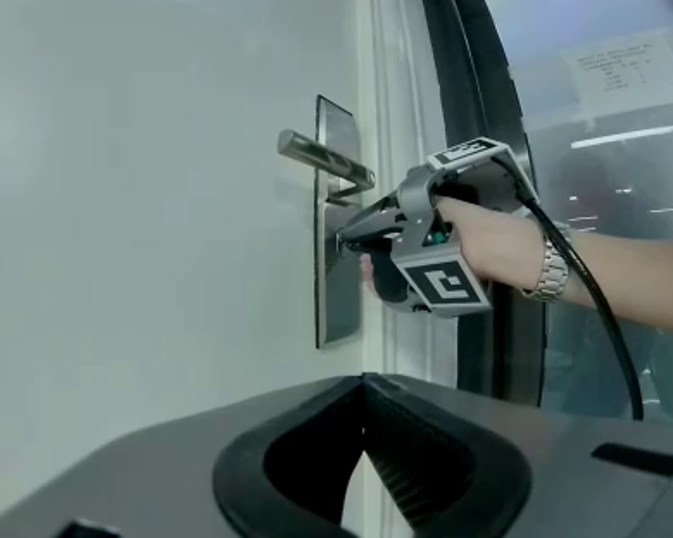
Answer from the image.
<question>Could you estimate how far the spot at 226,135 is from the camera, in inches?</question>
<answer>I'd estimate 9.1 inches.</answer>
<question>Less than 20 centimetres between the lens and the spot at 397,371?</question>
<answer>no</answer>
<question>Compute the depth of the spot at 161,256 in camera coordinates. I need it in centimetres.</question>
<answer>Looks like 19.4 centimetres.</answer>
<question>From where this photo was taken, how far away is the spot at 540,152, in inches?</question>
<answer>Looks like 19.9 inches.</answer>
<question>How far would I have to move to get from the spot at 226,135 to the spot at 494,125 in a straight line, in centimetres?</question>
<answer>It's about 68.6 centimetres.</answer>
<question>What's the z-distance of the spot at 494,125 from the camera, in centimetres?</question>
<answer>57.2 centimetres.</answer>
